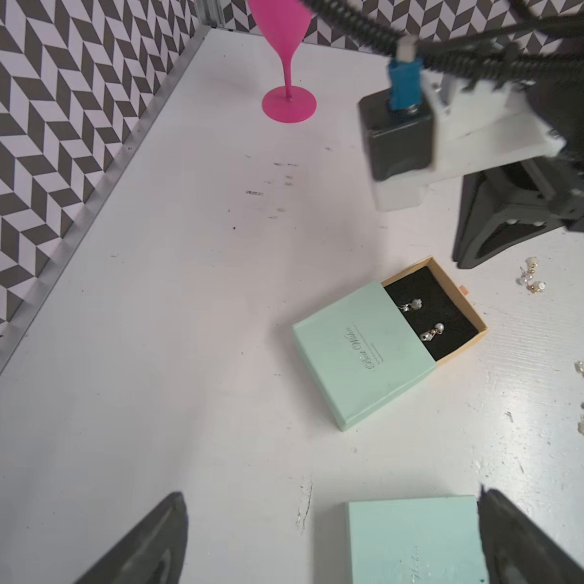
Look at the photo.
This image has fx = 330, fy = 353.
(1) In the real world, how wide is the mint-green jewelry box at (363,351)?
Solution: 3.6 inches
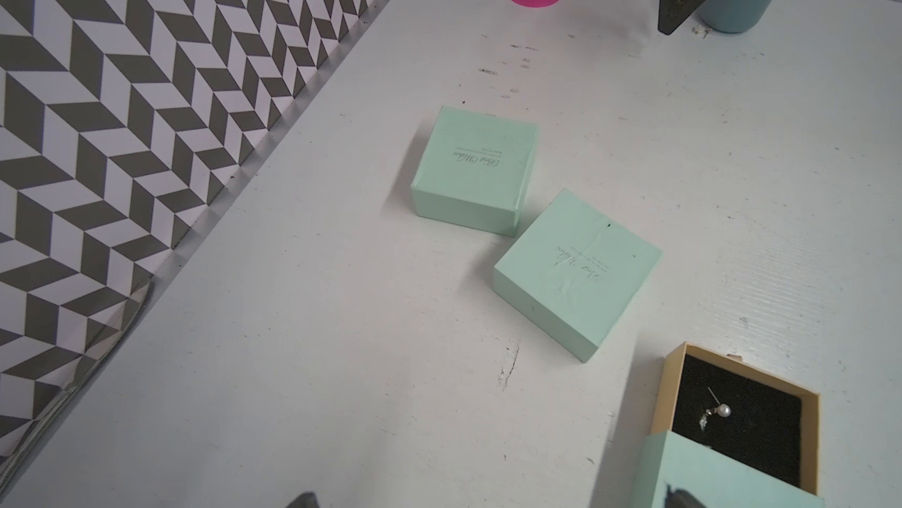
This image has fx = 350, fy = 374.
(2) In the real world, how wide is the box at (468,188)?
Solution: 3.4 inches
